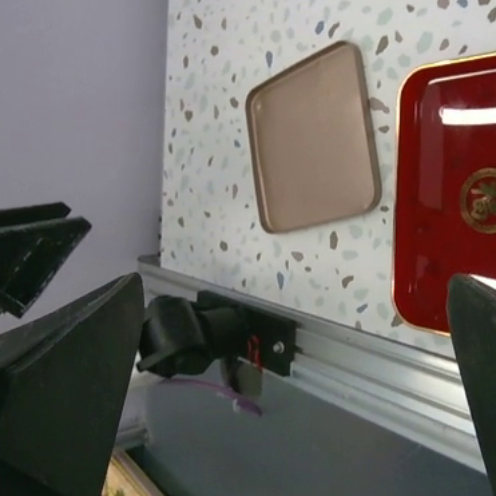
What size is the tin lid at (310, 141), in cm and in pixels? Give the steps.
Actual span ≈ 18.8 cm
Opposite edges: (299, 63), (323, 223)
Span in the image = √((323 - 299)² + (223 - 63)²) = 162 px
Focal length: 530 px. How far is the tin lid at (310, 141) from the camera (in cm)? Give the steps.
Distance = focal length × actual span / span in the image = 530 × 18.8 / 162 = 61.5 cm
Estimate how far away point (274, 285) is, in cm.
65.2
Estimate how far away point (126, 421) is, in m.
0.885
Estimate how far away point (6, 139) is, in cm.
72.6
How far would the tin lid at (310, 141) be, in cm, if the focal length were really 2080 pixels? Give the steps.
Distance = focal length × actual span / span in the image = 2080 × 18.8 / 162 = 241.4 cm
